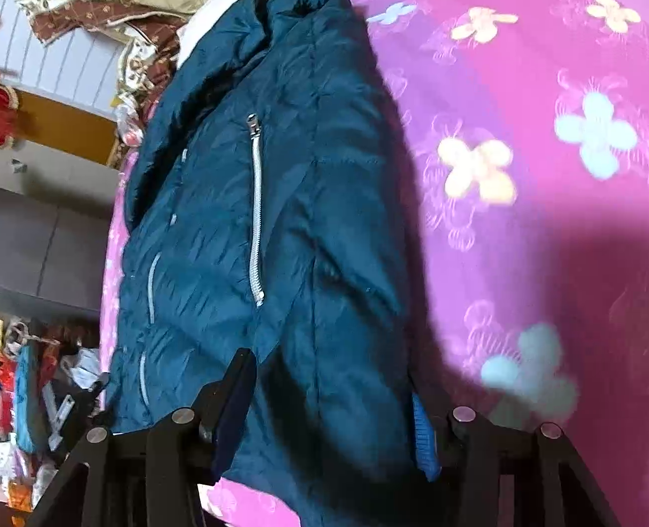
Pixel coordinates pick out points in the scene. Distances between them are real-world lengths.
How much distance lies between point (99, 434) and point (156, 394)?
0.194 m

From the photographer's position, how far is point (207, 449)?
67 millimetres

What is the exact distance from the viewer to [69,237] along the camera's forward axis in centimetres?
121.9

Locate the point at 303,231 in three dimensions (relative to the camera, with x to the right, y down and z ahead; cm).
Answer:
(-0.9, -1.4, 13.8)

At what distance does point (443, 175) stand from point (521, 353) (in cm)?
8.3

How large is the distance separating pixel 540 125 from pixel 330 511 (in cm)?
17.1

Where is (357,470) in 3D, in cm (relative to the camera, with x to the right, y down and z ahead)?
(1.1, 6.7, 8.3)

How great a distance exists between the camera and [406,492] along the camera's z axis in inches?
3.02

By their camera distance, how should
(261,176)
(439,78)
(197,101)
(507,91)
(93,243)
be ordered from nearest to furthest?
(507,91) → (439,78) → (261,176) → (197,101) → (93,243)

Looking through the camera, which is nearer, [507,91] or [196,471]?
[196,471]

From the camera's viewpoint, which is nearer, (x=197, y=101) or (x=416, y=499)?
(x=416, y=499)

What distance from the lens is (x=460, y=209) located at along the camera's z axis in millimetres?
119

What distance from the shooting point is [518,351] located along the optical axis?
9.0 cm

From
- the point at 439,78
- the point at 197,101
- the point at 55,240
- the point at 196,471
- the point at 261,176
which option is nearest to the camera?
the point at 196,471

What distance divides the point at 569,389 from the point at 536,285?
0.039 m

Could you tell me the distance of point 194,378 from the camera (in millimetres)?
182

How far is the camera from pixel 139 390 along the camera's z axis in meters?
0.259

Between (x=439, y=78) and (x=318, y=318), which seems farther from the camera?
(x=439, y=78)

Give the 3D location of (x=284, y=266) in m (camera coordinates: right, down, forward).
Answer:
(-0.018, 0.001, 0.137)

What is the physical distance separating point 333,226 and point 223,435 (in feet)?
0.295

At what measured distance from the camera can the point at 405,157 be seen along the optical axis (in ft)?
0.479

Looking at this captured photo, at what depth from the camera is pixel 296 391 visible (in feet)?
0.356

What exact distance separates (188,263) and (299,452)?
0.186 meters
